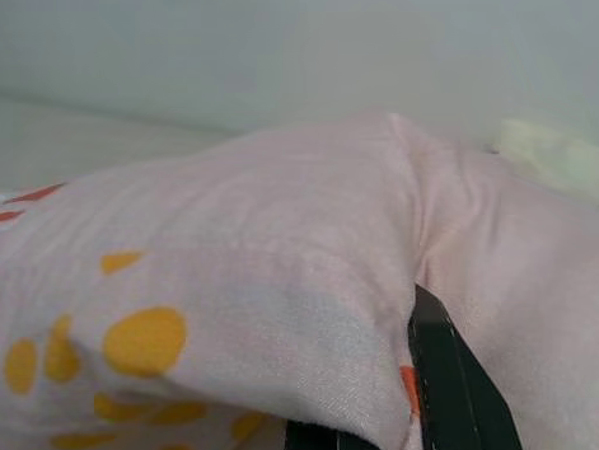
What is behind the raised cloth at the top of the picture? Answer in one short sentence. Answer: A plain, pale greyish surface is behind the cloth.
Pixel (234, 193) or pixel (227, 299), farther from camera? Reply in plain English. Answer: I think pixel (234, 193).
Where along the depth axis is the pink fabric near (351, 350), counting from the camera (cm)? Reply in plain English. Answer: 6.8 cm, roughly.
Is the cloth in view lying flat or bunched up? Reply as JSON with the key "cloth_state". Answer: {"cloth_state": "bunched up"}
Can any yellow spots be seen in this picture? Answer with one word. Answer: Yes
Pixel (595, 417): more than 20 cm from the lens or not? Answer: no
